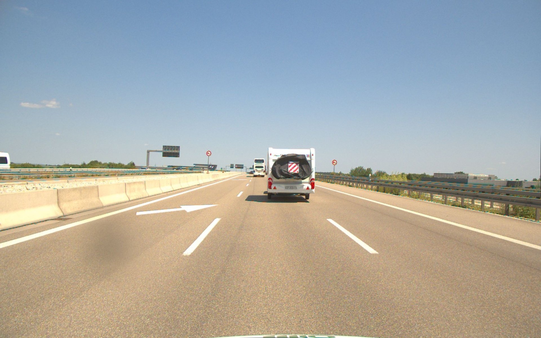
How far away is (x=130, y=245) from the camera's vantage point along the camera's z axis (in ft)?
29.5

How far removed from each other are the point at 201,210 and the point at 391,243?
870 centimetres

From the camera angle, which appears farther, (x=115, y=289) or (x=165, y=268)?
(x=165, y=268)

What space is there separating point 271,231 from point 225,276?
4658 mm

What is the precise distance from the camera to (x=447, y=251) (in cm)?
886

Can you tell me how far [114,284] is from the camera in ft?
19.7

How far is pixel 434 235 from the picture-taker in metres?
11.2

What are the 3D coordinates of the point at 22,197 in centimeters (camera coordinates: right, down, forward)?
(-664, 77, 1198)

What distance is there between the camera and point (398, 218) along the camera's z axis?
49.6 feet

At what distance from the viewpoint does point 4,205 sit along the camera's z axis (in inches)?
435

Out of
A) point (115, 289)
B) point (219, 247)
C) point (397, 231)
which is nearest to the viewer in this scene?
point (115, 289)

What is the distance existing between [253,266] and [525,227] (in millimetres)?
9434

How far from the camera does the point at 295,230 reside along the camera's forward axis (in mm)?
11411

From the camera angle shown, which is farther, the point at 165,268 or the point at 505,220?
the point at 505,220

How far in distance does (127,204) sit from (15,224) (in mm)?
8186

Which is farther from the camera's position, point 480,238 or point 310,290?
point 480,238

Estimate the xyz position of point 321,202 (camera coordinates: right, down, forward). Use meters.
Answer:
(2.24, 1.65, 21.95)

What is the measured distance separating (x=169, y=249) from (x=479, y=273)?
535 cm

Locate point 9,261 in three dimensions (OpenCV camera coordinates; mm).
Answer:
(-4262, 1457, 7304)

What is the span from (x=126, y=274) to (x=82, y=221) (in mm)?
7095

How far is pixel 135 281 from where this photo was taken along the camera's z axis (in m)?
6.11

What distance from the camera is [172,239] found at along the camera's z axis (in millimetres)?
9881

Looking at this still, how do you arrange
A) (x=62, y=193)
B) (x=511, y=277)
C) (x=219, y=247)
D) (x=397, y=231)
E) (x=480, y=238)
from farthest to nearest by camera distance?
1. (x=62, y=193)
2. (x=397, y=231)
3. (x=480, y=238)
4. (x=219, y=247)
5. (x=511, y=277)
